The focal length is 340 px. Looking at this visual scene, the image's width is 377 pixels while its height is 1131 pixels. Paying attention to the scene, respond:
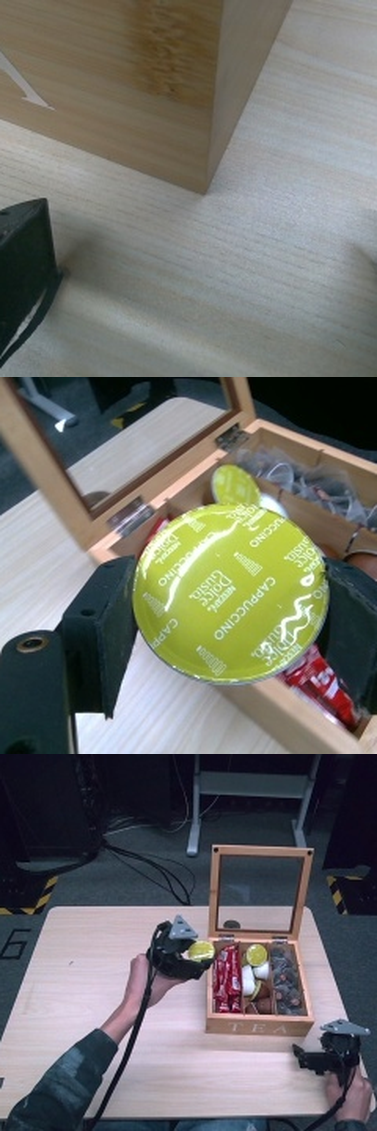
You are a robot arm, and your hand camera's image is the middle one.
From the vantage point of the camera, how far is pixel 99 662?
0.230ft

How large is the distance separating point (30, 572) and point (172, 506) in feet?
0.559

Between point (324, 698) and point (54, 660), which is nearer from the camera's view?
point (54, 660)

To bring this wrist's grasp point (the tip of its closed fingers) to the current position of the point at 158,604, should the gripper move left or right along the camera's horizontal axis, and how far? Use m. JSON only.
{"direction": "left", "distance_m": 0.020}

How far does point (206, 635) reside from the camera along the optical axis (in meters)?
0.081

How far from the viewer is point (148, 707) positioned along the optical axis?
263 millimetres

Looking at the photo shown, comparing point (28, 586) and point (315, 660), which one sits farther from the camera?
point (28, 586)

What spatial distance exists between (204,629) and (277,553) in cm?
2.7

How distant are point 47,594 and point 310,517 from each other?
0.255 meters

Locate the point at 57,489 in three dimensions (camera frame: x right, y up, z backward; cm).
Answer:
(-9.4, 5.5, -24.5)

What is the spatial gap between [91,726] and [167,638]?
8.45 inches

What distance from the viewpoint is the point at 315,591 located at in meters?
0.084

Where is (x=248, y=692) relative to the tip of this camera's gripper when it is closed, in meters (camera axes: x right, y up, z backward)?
(0.025, -0.072, -0.097)

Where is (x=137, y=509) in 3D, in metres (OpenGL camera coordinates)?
(-0.043, 0.047, -0.289)

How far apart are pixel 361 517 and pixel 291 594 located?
0.239 m

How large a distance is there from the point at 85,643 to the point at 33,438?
20.4 cm

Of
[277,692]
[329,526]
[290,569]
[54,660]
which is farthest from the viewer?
[329,526]

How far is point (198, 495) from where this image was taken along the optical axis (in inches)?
12.53

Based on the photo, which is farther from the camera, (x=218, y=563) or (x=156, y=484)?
(x=156, y=484)

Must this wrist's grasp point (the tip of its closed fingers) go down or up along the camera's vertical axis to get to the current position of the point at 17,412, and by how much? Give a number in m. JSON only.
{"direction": "up", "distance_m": 0.104}

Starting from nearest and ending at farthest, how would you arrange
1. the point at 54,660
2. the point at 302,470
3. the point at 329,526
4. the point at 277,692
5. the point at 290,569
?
the point at 54,660
the point at 290,569
the point at 277,692
the point at 329,526
the point at 302,470

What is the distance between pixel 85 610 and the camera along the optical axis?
0.236 feet

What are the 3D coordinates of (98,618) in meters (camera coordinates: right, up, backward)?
(-0.018, -0.011, -0.069)

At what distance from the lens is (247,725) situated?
0.819 ft

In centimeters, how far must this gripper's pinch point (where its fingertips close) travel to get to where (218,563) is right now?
2.6

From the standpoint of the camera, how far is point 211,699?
0.263 meters

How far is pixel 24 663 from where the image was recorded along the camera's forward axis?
0.200ft
